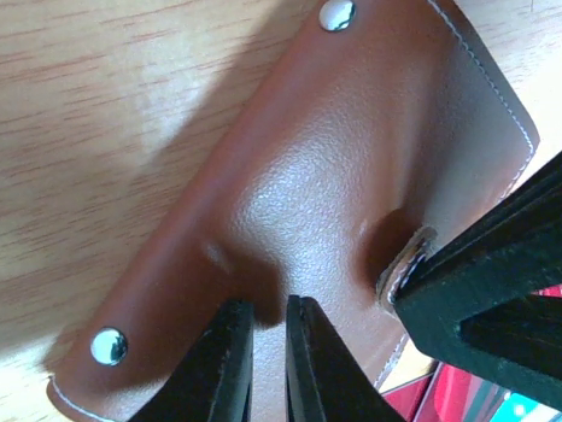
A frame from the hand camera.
the metal stud at (338, 11) side relative to gripper (left/right)	right
Image-frame vertical shift to point the fingers at the metal stud at (338, 11)	up
jaw tips to the metal stud at (338, 11) forward along the tool axis	0.7 inches
